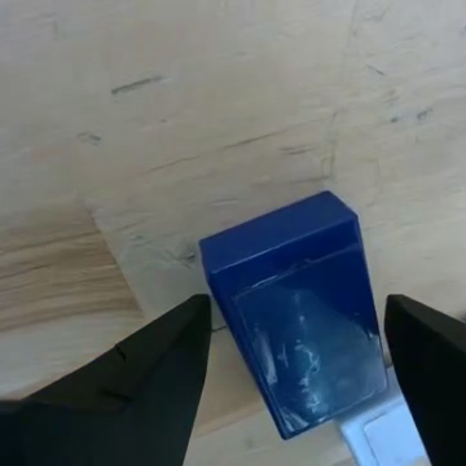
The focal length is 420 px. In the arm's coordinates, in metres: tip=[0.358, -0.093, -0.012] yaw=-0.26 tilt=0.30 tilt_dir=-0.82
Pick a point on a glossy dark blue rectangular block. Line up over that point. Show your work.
Glossy dark blue rectangular block: pixel (298, 317)
Spot straight below the gripper: (301, 310)
Gap right in the image ≈ -0.005 m
Gap up in the image ≈ 0.009 m
Image right, in the arm's axes = (cos(yaw), sin(yaw)) = (cos(-0.26), sin(-0.26)) = (0.966, -0.257)
Image up, in the arm's axes = (-sin(yaw), cos(yaw)) = (0.257, 0.966)
Move = gap right × image right + gap up × image up = -0.005 × (0.966, -0.257) + 0.009 × (0.257, 0.966) = (-0.003, 0.010) m
Target = tip + move = (0.358, -0.093) + (-0.003, 0.010) = (0.355, -0.083) m
Length of the move = √((-0.003)² + 0.010²) = 0.010 m
Lined up before moving (within 0.02 m)? 0.010 < 0.02, so yes
